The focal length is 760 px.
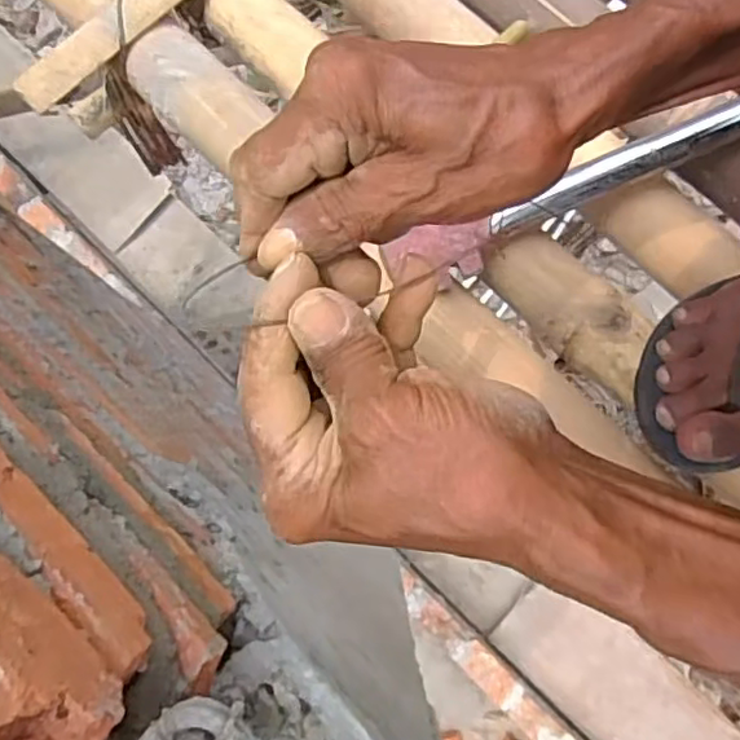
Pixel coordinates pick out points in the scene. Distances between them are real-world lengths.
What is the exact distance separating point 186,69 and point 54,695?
0.423m

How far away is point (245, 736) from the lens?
12.53 inches

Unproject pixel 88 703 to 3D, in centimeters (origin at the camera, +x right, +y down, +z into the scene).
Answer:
(-8.9, 10.4, 26.2)

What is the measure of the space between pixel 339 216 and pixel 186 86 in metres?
0.342

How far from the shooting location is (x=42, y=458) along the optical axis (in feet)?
1.227

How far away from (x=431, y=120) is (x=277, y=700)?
348 mm

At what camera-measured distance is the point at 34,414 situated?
42.8cm

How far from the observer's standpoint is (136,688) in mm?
336

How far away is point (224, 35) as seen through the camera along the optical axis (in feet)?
1.847

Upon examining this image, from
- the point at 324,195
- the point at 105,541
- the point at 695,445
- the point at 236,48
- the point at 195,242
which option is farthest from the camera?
the point at 195,242

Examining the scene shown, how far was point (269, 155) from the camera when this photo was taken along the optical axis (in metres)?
0.232

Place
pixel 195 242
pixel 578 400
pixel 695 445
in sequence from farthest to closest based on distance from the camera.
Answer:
pixel 195 242 > pixel 578 400 > pixel 695 445

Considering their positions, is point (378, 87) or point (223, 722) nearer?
point (378, 87)

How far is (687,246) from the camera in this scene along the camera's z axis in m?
0.512

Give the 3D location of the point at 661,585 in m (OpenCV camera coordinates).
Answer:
(0.090, 0.065, 0.241)

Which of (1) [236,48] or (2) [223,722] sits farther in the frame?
(1) [236,48]

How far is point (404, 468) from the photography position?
0.229 meters

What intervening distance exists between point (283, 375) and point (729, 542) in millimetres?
154

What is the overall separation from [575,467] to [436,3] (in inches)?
16.59

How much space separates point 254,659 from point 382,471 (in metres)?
0.255

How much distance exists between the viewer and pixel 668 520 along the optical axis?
9.84 inches

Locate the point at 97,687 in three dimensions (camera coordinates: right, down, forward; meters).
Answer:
(-0.090, 0.103, 0.273)

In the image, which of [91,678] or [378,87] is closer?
[378,87]
